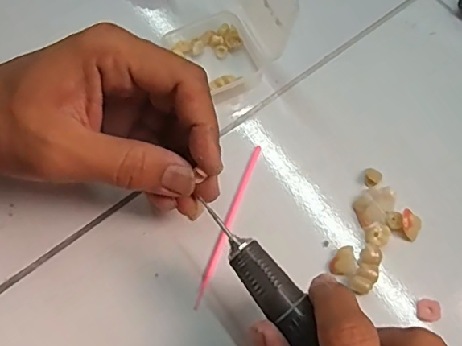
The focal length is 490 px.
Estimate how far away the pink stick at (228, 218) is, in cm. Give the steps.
Edges: (258, 145), (195, 309)
Physical span ≈ 10.0 cm
Span in pixels = √((258 - 195)² + (309 - 145)²) = 176 px
Distance = focal length × physical span / span in pixels = 490 × 10.0 / 176 = 27.8 cm
